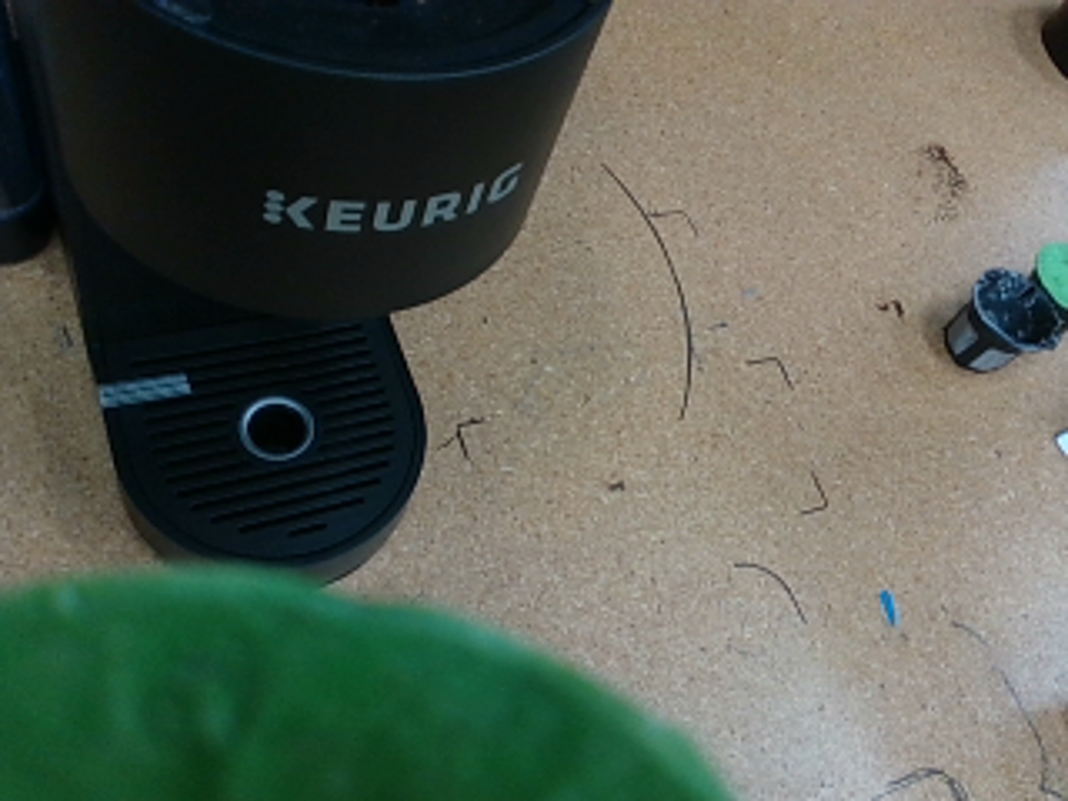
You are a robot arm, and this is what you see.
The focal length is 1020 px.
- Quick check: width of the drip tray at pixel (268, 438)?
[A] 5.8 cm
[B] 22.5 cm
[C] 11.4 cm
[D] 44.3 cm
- [C] 11.4 cm
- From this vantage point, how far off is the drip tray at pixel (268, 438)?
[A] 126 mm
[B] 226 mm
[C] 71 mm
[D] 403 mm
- [D] 403 mm
